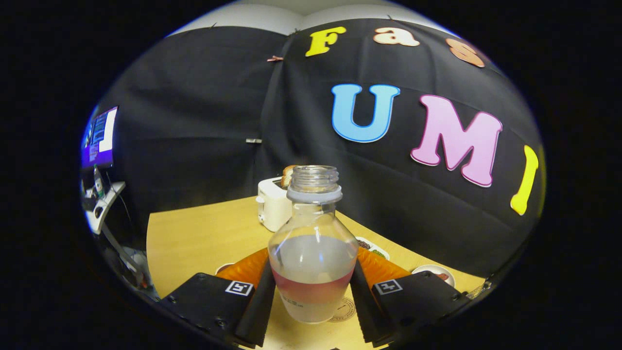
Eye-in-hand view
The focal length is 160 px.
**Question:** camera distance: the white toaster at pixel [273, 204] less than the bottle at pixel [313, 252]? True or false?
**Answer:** false

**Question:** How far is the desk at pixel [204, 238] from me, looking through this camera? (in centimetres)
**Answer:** 39.2 centimetres

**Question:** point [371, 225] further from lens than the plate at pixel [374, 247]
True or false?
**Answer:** true

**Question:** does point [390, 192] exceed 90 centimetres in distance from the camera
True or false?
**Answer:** false

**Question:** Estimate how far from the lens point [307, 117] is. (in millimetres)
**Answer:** 814 millimetres

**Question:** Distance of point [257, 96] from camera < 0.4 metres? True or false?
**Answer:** false

